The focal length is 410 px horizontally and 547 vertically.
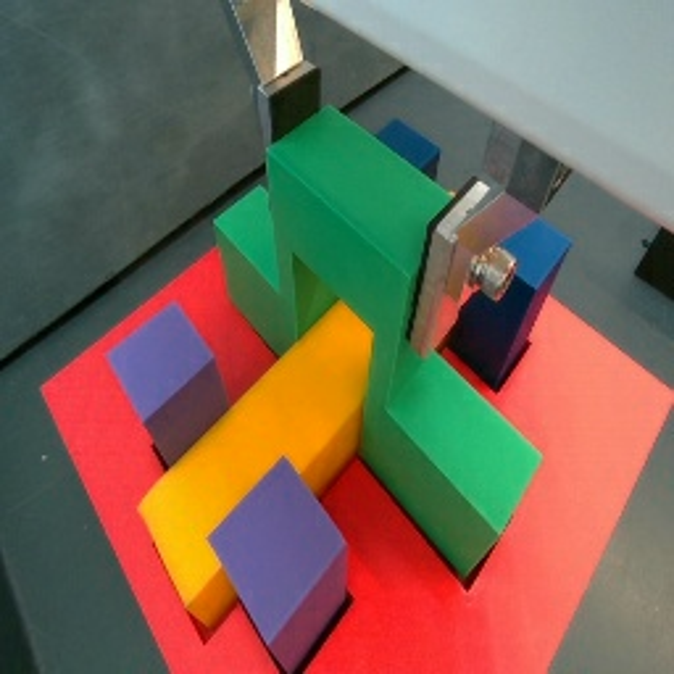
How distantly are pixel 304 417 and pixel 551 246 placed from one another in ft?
0.385

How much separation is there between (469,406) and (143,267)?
269mm

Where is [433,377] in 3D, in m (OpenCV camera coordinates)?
(0.042, 0.012, 0.167)

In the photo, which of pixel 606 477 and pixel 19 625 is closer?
pixel 606 477

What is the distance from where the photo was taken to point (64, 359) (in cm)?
28.7

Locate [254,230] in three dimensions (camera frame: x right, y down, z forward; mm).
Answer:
(-37, -40, 203)

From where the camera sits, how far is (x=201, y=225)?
348mm

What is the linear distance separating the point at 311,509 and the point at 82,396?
14.8 centimetres

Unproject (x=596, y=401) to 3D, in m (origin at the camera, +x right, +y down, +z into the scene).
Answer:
(0.132, 0.023, 0.201)

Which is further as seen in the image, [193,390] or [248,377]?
[248,377]

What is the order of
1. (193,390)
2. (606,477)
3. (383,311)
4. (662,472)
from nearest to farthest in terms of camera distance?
(383,311)
(193,390)
(606,477)
(662,472)

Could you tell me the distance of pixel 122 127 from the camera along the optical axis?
0.313 meters

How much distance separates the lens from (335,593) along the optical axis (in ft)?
0.464

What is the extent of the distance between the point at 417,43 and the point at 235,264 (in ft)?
0.488

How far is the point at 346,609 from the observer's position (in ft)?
0.573

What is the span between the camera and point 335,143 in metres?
0.143

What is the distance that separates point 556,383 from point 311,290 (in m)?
0.129

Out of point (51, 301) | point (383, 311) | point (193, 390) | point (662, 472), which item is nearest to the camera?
point (383, 311)

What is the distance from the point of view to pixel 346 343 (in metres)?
0.185

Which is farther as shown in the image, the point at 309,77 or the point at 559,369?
the point at 559,369

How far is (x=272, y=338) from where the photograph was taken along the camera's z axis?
0.212m

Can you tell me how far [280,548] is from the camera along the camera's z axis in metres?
0.120

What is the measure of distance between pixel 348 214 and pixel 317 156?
25 millimetres
